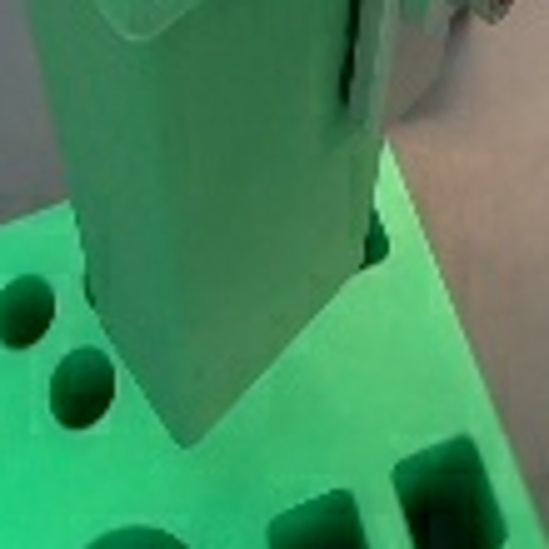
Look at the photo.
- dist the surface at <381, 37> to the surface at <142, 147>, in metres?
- I get 0.045 metres.
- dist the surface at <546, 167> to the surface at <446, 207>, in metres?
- I get 0.047 metres.
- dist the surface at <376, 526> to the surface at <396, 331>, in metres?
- I get 0.048 metres.
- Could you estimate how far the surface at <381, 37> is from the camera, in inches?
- It's 5.4 inches away.
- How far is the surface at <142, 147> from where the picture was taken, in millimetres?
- It's roughly 124 millimetres from the lens.
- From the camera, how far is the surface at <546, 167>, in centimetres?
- Its depth is about 34.0 centimetres.
